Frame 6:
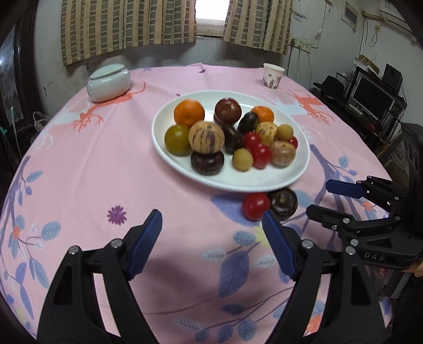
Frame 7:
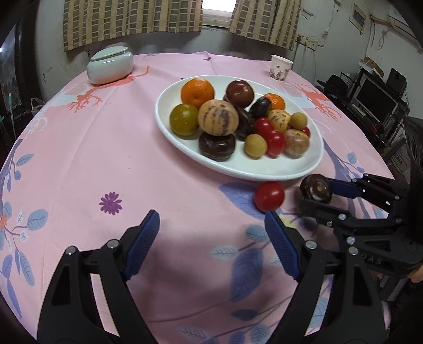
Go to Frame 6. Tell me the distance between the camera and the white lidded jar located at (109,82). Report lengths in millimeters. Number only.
319

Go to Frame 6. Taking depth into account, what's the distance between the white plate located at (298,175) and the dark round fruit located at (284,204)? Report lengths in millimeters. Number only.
44

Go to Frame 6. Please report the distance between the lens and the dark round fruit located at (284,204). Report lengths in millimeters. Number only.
173

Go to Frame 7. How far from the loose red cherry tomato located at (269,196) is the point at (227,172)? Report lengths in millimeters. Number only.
46

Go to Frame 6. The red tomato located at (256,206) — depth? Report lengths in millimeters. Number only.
162

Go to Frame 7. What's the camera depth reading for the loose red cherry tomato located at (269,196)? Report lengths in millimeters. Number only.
142

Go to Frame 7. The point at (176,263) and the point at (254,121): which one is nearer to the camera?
point at (176,263)

